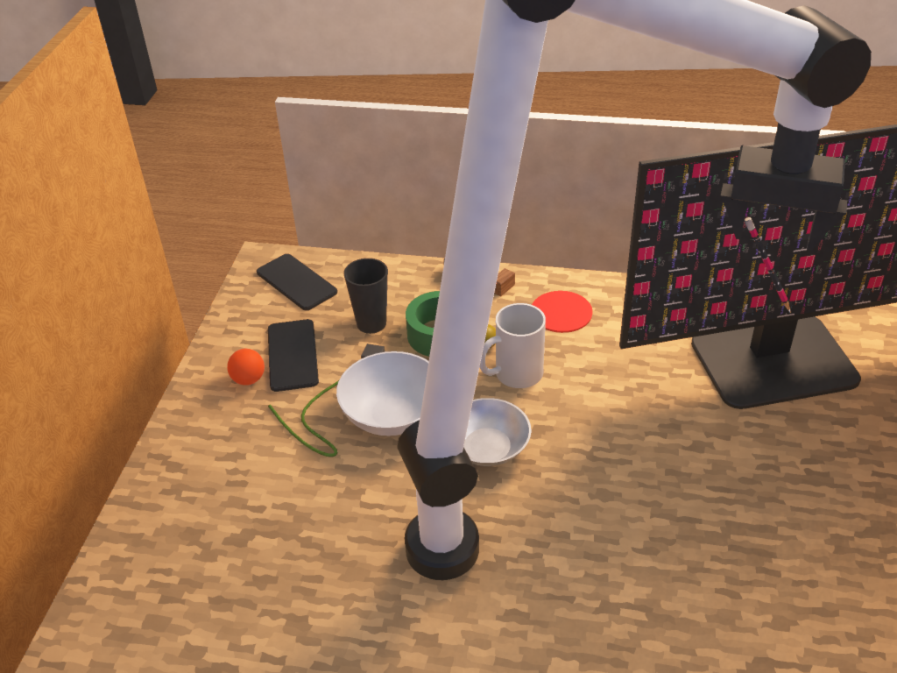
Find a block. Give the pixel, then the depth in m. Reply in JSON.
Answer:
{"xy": [505, 281], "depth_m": 1.712}

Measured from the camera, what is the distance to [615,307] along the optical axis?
1.70 meters

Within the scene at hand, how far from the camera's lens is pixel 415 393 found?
1.55m

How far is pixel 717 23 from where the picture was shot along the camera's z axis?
36.66 inches

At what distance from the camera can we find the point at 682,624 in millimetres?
1253

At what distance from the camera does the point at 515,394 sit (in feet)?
5.10

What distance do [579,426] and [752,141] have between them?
711 mm

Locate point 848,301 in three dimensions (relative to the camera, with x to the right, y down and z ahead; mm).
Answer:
(598, -53, 1523)

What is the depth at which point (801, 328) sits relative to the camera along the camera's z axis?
5.341 ft

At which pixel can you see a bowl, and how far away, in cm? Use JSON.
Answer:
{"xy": [384, 392], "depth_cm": 155.9}

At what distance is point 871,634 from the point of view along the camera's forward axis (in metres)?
1.24

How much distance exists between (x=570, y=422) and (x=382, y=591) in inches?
15.34

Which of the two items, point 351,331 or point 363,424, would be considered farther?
point 351,331

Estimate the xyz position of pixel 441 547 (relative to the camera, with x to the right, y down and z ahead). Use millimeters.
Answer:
(-8, 267, 1294)

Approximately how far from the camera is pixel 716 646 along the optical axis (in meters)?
1.23

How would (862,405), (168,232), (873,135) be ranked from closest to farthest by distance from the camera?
(873,135), (862,405), (168,232)

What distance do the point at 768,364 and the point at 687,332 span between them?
0.17m

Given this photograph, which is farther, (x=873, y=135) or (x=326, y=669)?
(x=873, y=135)

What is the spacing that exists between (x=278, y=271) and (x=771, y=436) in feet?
2.84
